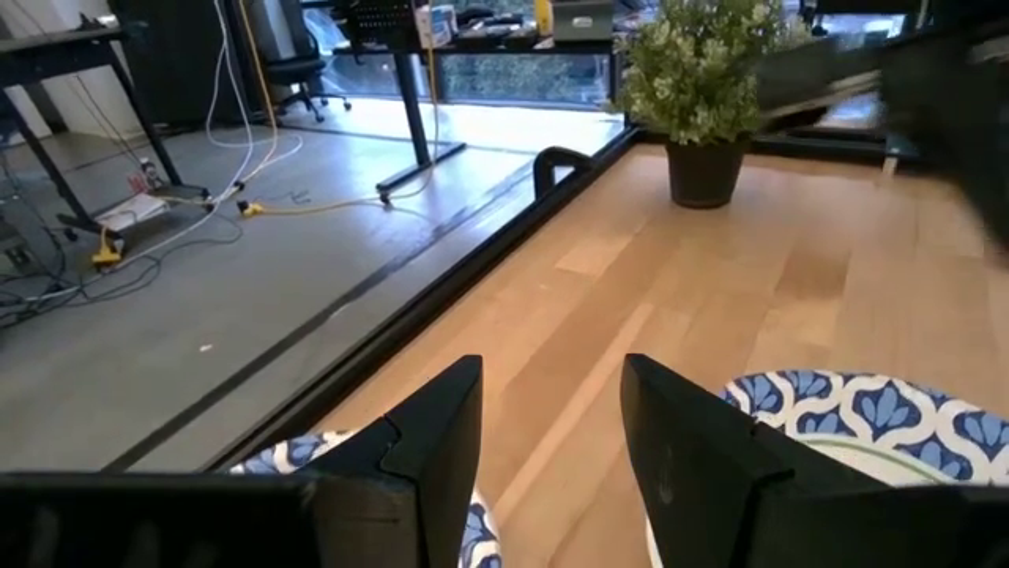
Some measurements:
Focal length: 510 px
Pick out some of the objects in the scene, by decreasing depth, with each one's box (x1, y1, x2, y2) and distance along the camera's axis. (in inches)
black office chair: [263, 30, 352, 123]; 150.0 in
black desk: [0, 24, 205, 232]; 86.6 in
potted green plant: [613, 0, 810, 208]; 18.2 in
blue patterned plate: [720, 371, 1009, 486]; 10.2 in
blue patterned plate: [230, 432, 501, 568]; 9.2 in

